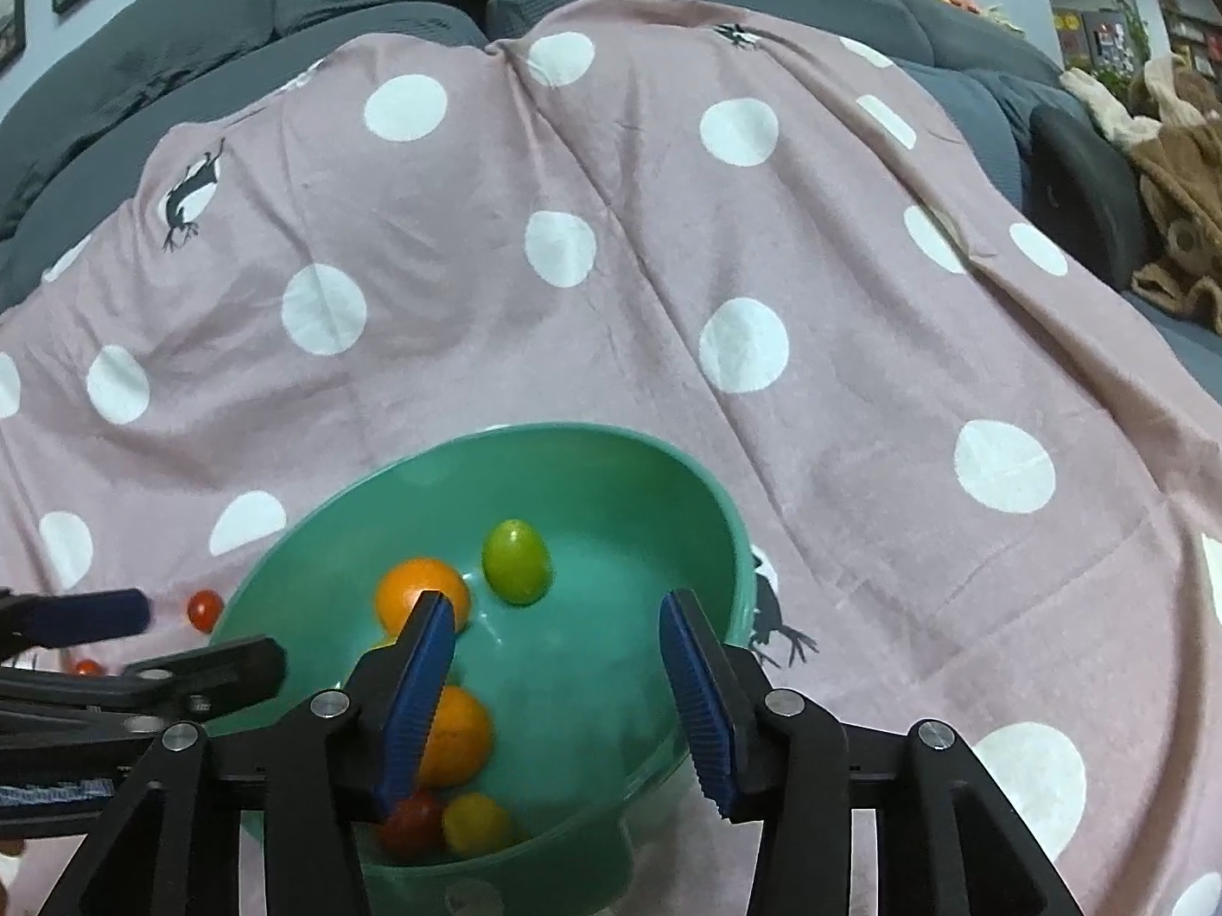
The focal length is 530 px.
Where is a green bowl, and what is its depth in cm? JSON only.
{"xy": [633, 521], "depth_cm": 23.6}
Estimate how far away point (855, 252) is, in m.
0.309
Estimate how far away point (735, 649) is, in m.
0.094
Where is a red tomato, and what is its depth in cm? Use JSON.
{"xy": [408, 837], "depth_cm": 14.5}
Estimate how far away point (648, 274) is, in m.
0.383
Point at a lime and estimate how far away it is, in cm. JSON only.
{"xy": [475, 825], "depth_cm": 14.3}
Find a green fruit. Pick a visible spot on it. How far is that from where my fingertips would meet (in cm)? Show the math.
Where the fingertips would meet: at (566, 610), depth ≈ 12.9 cm
Green fruit: at (518, 572), depth ≈ 24.3 cm
Ahead = object depth − fingertip depth = 24.3 − 12.9 = 11.4 cm
Right of the fingertips ≈ -2.1 cm
Down from the fingertips ≈ 1.4 cm
Straight-line distance = √(ahead² + right² + down²) = √(11.4² + (-2.1)² + 1.4²) = 11.7 cm
